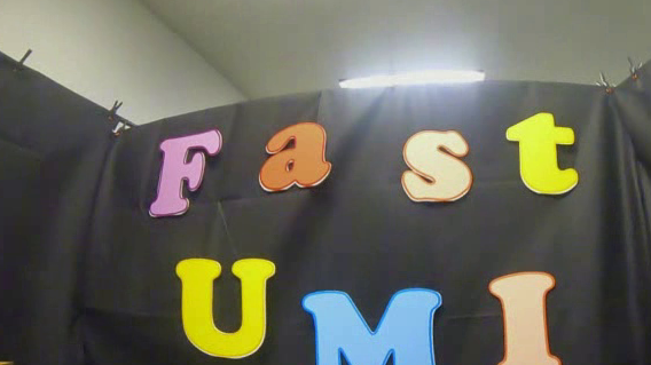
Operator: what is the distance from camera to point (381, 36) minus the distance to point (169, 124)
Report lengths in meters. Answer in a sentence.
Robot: Point (381, 36) is farther from the camera than point (169, 124) by 1.11 meters.
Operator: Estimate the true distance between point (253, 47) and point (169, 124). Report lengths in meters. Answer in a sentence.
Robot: Point (169, 124) lies at a distance from point (253, 47) of about 1.61 meters.
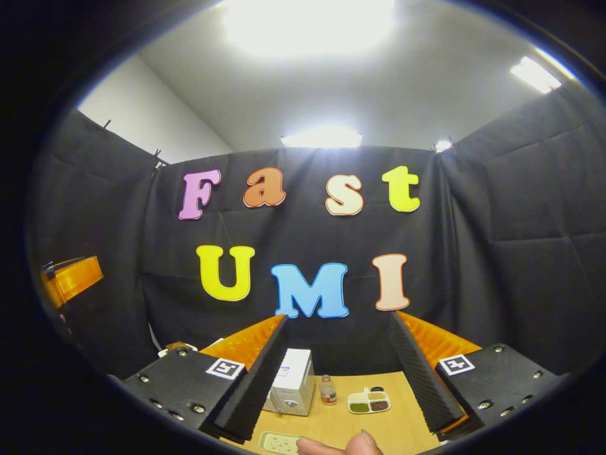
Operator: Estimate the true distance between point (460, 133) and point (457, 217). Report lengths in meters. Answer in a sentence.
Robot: Point (457, 217) lies at a distance from point (460, 133) of about 2.35 meters.
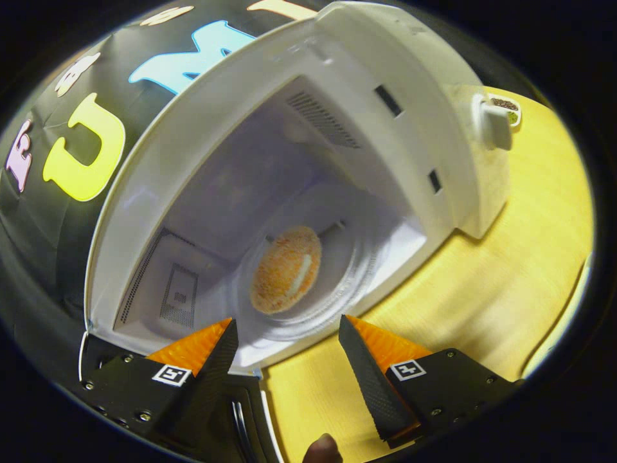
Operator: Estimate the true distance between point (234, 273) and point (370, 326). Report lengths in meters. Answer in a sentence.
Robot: Point (370, 326) lies at a distance from point (234, 273) of about 0.27 meters.
